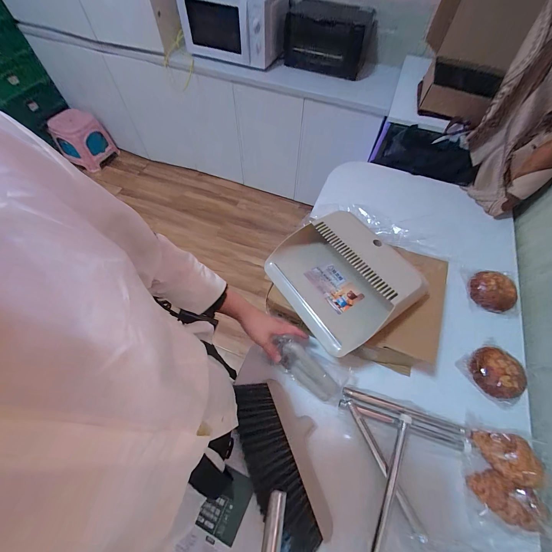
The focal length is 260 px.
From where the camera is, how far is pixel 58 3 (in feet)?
3.926

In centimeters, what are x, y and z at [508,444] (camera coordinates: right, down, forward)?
(42.1, 30.5, 46.2)

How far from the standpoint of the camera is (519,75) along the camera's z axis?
754mm

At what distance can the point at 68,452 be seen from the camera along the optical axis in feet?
0.499

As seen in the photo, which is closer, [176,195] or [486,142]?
[486,142]

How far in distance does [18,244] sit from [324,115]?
53.61 inches

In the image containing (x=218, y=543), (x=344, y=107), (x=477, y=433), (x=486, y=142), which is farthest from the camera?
(x=344, y=107)

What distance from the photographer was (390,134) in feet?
3.552

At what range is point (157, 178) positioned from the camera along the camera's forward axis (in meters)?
1.838

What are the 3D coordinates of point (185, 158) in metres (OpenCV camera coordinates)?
(-0.624, -0.811, 1.755)

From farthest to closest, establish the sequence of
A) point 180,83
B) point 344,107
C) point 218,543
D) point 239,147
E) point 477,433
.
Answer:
1. point 239,147
2. point 180,83
3. point 344,107
4. point 477,433
5. point 218,543

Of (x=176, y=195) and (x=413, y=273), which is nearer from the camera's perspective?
(x=413, y=273)

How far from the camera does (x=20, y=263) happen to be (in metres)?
0.155

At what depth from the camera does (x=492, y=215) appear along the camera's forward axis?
811 millimetres

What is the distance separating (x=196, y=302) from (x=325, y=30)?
4.024 ft

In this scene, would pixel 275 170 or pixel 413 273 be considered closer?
pixel 413 273

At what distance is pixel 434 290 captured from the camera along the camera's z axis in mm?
554

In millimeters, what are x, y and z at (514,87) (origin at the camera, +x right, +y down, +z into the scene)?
(721, -569, 772)

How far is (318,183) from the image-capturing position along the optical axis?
1637 mm

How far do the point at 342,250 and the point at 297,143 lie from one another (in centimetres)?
117.2

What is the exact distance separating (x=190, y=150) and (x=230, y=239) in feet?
2.248

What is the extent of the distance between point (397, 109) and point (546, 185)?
70.9 centimetres

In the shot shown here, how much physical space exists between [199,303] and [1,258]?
0.968 feet
